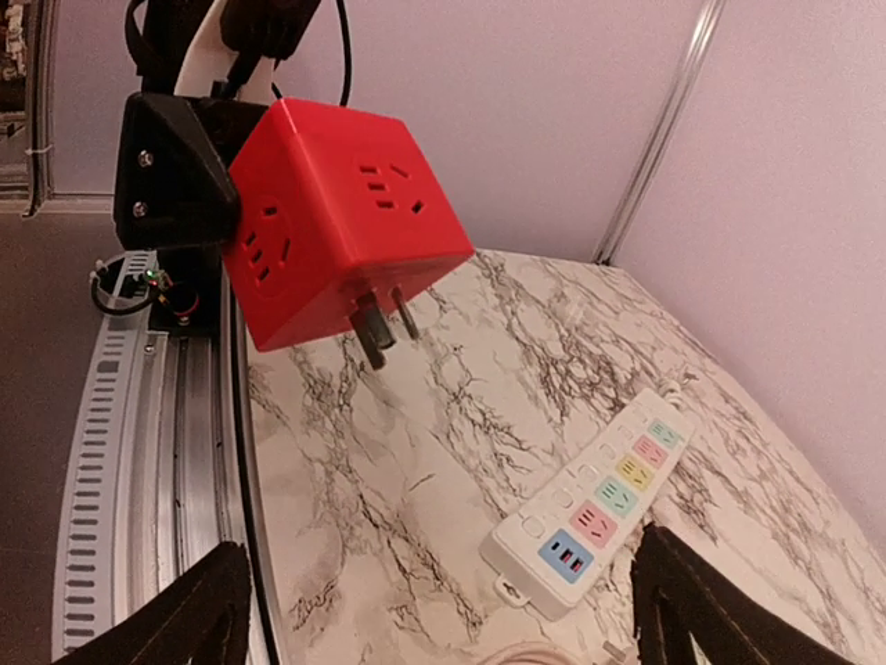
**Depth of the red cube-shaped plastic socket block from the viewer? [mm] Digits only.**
121

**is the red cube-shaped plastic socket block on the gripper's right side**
no

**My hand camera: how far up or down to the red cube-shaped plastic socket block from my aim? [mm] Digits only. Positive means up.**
61

